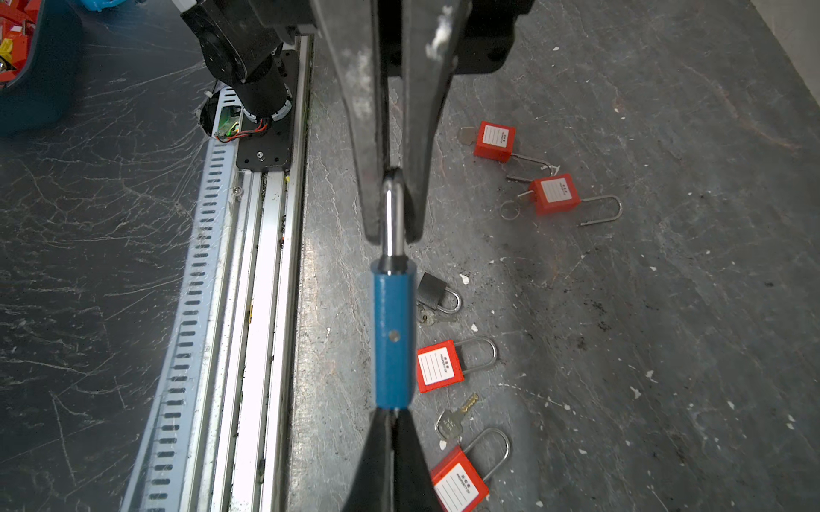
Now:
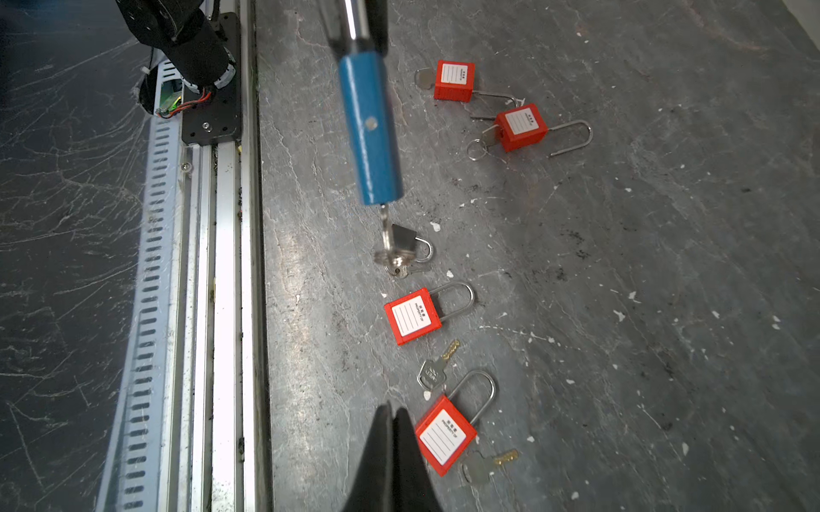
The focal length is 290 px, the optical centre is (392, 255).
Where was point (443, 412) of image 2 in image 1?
[459, 466]
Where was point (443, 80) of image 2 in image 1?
[485, 140]
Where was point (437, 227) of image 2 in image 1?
[466, 280]
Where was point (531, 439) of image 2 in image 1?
[539, 504]
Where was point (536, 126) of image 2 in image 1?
[569, 196]
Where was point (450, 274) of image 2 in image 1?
[474, 328]
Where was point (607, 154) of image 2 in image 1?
[635, 230]
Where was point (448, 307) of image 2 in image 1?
[470, 360]
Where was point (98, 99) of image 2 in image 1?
[163, 115]
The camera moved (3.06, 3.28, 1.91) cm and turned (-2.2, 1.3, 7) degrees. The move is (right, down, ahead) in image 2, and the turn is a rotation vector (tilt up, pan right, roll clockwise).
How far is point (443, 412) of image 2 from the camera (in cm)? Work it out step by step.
Match in image 1: (459, 466)
Lens distortion: small, but non-square pixels can throw off triangulation
Depth by eye: about 25.0 cm
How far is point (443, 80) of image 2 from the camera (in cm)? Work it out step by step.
Match in image 1: (485, 140)
Lens distortion: small, but non-square pixels can throw off triangulation
Depth by eye: about 34.6 cm
